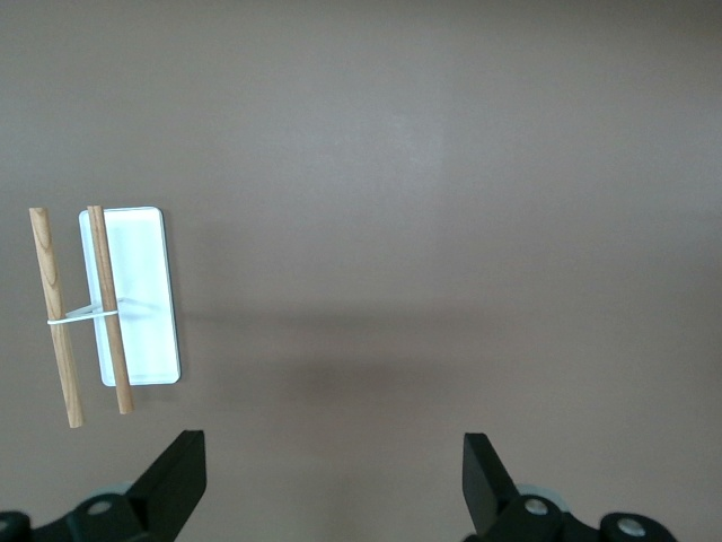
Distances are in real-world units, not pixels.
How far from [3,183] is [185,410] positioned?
1.239 ft

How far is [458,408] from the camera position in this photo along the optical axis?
607 millimetres

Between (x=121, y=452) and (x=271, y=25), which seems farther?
(x=121, y=452)

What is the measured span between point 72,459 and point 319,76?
2.063 feet

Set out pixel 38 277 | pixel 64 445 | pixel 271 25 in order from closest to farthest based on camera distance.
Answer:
pixel 271 25, pixel 38 277, pixel 64 445

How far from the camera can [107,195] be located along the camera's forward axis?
1.843ft

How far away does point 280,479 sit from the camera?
62.4 centimetres

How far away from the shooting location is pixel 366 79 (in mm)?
540

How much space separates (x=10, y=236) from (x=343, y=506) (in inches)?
22.99

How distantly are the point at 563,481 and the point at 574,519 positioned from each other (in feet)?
2.021

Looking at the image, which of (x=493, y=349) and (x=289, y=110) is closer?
(x=289, y=110)

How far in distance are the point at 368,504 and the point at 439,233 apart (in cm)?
40.1

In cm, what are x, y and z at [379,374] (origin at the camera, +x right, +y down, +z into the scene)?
(2.1, 13.5, 59.9)

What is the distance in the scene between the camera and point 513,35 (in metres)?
0.532

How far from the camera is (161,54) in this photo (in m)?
0.535

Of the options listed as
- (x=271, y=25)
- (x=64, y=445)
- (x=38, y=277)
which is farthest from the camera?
(x=64, y=445)

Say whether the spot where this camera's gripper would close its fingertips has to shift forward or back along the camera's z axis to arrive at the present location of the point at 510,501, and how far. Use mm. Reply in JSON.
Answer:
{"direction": "back", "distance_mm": 54}

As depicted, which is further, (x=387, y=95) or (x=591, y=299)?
(x=591, y=299)

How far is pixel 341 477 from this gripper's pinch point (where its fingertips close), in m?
0.512

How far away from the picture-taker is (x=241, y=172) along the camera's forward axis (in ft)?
1.828

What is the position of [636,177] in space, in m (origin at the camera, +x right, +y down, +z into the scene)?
(0.351, -0.126, 0.559)

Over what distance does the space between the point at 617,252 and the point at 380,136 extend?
0.347 meters

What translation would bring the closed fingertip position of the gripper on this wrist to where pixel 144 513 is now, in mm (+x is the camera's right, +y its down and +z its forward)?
(-46, -1, -53)

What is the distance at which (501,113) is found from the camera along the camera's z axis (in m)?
0.546

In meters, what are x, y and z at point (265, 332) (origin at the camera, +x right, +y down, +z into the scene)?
(-0.133, 0.076, 0.590)

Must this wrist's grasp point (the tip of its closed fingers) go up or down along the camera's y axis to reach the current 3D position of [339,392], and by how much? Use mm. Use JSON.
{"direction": "down", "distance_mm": 98}

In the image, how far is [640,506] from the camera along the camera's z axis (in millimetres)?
631
